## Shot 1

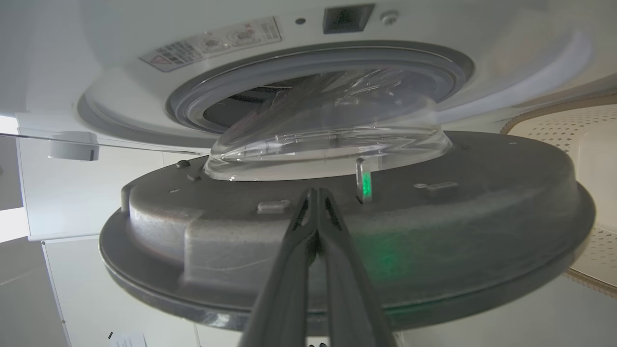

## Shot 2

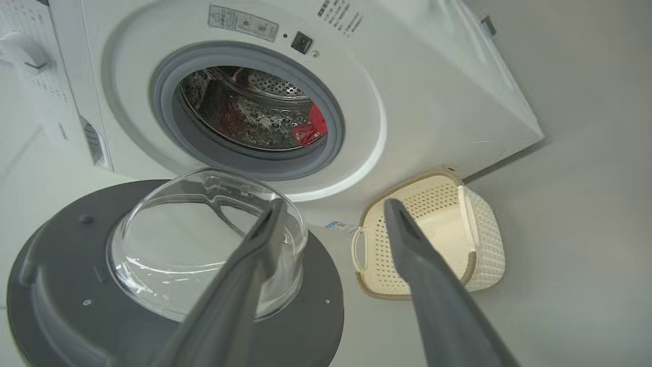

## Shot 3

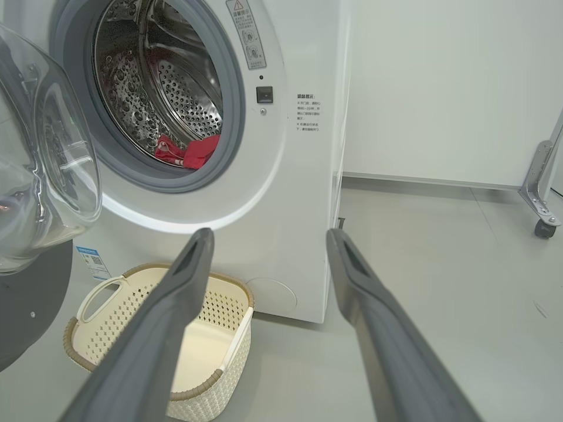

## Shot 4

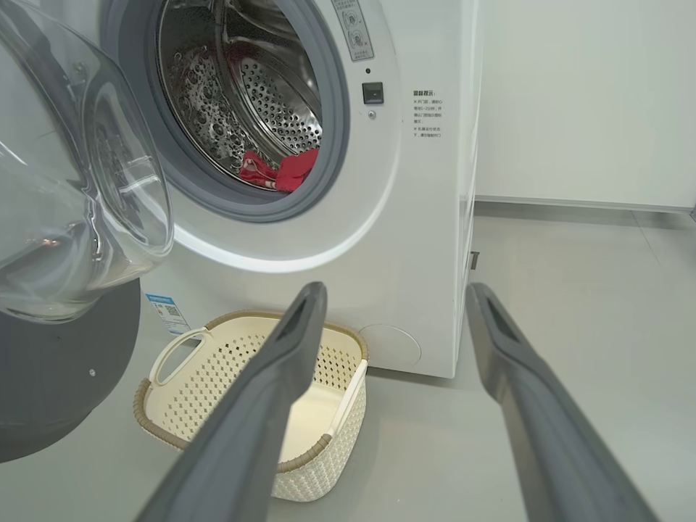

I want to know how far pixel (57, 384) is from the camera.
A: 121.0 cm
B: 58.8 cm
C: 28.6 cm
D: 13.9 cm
C
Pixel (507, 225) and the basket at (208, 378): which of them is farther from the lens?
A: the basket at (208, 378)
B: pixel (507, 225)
B
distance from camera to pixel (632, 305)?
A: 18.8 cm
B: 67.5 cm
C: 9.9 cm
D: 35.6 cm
B
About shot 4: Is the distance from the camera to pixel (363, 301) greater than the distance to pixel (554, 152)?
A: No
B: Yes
A
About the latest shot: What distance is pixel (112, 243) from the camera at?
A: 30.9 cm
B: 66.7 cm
A
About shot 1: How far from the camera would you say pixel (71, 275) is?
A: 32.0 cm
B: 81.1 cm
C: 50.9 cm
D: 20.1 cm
B
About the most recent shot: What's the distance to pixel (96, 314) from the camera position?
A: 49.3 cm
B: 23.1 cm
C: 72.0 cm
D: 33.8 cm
D
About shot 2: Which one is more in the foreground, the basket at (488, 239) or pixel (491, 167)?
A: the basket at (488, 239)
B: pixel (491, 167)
A
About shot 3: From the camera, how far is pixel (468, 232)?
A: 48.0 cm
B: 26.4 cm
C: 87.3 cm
C
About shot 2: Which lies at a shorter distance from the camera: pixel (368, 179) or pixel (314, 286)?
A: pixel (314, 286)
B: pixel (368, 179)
A
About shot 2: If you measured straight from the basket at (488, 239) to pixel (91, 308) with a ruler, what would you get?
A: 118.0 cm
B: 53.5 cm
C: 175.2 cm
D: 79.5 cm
B
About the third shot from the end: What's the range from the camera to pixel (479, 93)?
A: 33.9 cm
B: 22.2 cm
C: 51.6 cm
A
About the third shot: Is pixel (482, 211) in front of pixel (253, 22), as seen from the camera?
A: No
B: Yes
A
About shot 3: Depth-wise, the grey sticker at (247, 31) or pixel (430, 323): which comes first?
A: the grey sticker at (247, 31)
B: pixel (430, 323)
A
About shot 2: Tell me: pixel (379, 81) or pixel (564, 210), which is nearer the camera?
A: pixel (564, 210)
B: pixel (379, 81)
B
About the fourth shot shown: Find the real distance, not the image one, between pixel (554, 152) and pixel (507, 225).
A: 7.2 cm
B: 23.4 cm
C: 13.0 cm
B
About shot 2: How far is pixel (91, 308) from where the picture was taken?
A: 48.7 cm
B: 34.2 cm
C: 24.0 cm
C
